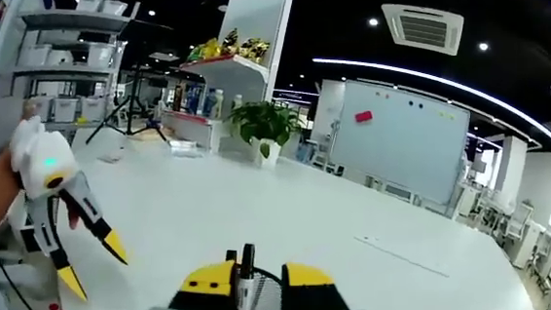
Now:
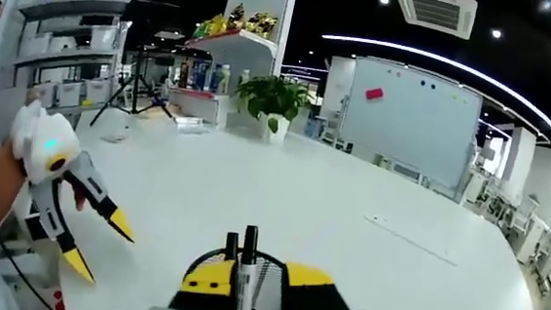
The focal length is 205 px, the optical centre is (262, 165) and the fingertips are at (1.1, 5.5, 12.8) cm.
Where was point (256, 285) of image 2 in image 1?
[253, 299]
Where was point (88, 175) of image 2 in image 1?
[83, 196]
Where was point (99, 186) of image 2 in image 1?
[94, 207]
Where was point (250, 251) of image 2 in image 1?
[247, 267]
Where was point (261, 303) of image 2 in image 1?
out of view
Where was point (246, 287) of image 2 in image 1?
[245, 299]
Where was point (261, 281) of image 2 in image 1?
[258, 296]
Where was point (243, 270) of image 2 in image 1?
[241, 284]
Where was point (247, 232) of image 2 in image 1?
[245, 249]
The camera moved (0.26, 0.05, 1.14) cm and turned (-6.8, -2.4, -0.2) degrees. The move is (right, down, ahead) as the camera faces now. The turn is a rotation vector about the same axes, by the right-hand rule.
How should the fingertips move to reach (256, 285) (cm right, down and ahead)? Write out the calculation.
Match in image 1: (253, 299)
Lens distortion: too large to triangulate
Depth by eye ≈ 17.5 cm
Right of the camera ≈ -0.6 cm
Down from the camera ≈ 11.7 cm
From the fingertips = (right, down, depth) − fingertips = (-0.6, 11.7, 17.5) − (1.1, 5.5, 12.8) = (-1.7, 6.2, 4.7) cm
If I closed now, would that point be between the fingertips? no
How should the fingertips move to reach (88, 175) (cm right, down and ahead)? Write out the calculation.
Match in image 1: (83, 196)
Lens distortion: too large to triangulate
Depth by eye ≈ 18.7 cm
Right of the camera ≈ -21.8 cm
Down from the camera ≈ 1.4 cm
From the fingertips = (right, down, depth) − fingertips = (-21.8, 1.4, 18.7) − (1.1, 5.5, 12.8) = (-22.9, -4.1, 5.9) cm
If I closed now, would that point be between the fingertips? no
